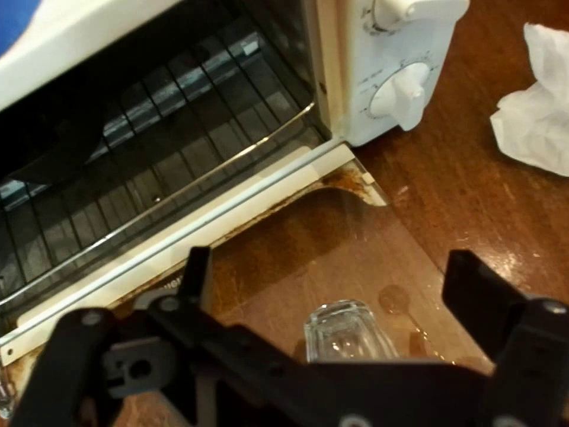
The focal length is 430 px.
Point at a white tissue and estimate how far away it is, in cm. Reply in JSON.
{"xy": [556, 120], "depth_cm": 26.5}
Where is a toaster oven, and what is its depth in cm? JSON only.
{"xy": [237, 89], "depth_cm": 33.0}
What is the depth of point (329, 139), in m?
0.287
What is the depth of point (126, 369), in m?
0.111
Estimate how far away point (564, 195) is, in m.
0.272
